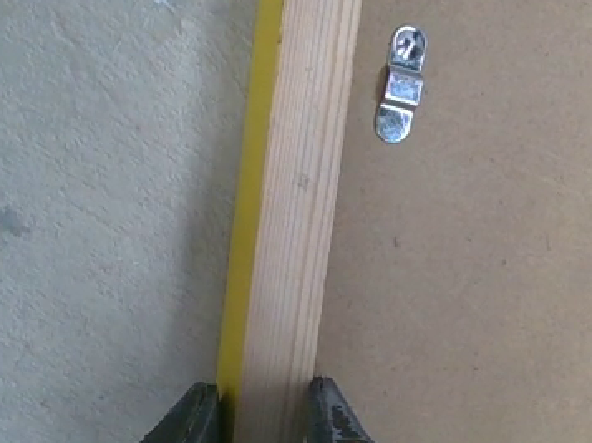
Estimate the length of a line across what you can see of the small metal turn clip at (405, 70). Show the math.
Actual size ≈ 2.6 cm
Edge pixels: (391, 143), (414, 26)
Size in the image = √((414 − 391)² + (143 − 26)²) = 119 px
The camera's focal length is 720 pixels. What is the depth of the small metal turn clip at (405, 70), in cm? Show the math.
Depth = focal length × actual size ÷ size in the image = 720 × 2.6 ÷ 119 = 15.7 cm
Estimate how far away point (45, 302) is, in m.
0.142
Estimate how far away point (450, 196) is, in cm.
16.6
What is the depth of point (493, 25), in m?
0.161
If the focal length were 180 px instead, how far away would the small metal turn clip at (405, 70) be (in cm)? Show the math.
Depth = focal length × actual size ÷ size in the image = 180 × 2.6 ÷ 119 = 3.9 cm
